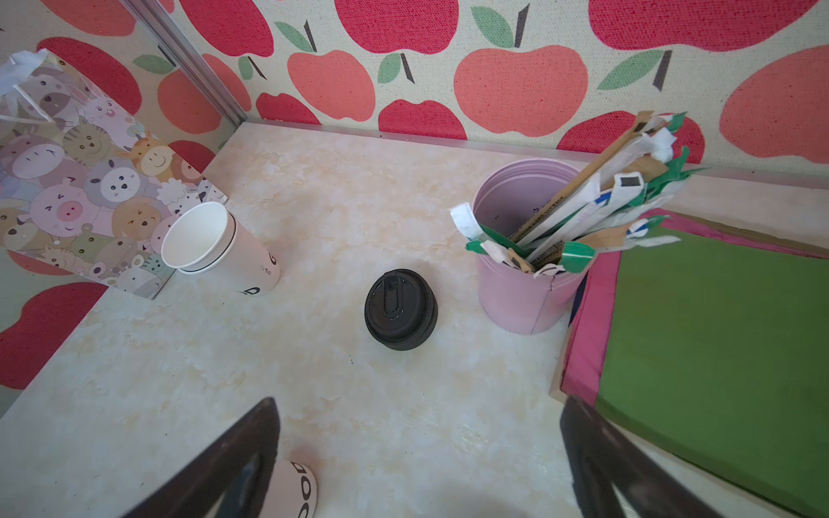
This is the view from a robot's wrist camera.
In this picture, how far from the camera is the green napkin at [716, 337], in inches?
10.4 inches.
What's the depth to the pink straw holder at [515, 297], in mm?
255 millimeters.
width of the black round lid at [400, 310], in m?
0.091 meters.
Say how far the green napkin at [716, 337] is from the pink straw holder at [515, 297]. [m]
0.190 meters.
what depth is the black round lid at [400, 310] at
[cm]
34.5 centimeters.
